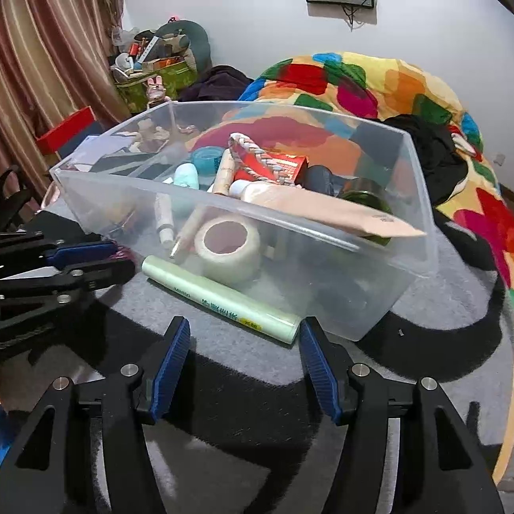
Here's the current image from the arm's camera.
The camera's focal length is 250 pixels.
The colourful patchwork quilt at pixel (x=366, y=91) is how far from the camera?
A. 197 mm B. 326 mm C. 892 mm D. 539 mm
=> D
What is the distance between the camera and the pale green roll at pixel (x=220, y=299)?
A. 59 mm B. 130 mm
=> B
i wonder if the pale green roll at pixel (x=220, y=299) is wider than 30 mm
A. Yes B. No
=> B
